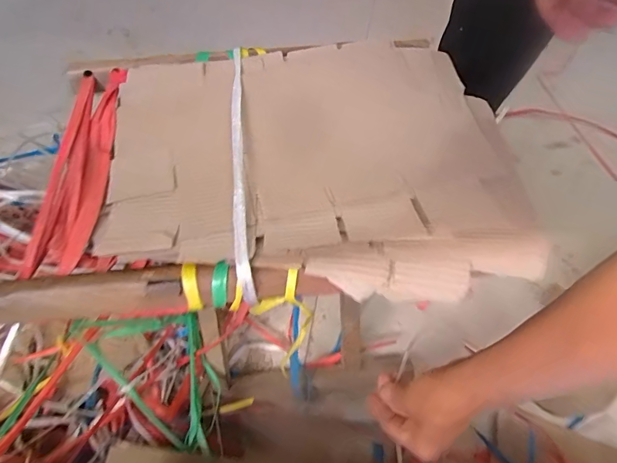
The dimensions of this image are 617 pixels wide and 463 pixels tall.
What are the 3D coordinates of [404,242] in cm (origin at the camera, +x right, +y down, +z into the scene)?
(5.5, 0.6, 22.8)

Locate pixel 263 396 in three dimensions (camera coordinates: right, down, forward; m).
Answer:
(-0.054, 0.197, 0.476)

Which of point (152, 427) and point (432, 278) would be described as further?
point (152, 427)

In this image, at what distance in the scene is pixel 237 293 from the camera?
22.8cm

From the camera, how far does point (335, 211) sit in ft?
0.821

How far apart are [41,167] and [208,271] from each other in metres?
0.563

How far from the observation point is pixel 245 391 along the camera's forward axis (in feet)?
1.562

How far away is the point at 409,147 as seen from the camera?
0.967ft

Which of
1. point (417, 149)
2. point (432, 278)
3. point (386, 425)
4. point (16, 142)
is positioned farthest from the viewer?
point (16, 142)

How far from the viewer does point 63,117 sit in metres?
0.717

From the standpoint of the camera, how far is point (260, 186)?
0.268 metres

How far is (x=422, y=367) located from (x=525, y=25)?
447mm

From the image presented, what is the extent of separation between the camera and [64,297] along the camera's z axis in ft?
0.725

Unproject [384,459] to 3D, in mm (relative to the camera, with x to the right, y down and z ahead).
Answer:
(90, 267, 468)

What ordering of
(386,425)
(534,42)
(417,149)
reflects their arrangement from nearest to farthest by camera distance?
(417,149), (386,425), (534,42)

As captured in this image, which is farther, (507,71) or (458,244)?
(507,71)

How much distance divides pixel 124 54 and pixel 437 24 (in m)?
1.001

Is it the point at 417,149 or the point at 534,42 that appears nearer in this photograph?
the point at 417,149

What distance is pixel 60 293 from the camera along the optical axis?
8.69 inches

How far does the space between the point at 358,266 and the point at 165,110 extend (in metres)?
0.207

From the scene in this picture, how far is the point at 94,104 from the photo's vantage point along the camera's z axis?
315 mm

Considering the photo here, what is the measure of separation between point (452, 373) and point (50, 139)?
718mm

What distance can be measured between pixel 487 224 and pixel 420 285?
0.053 meters
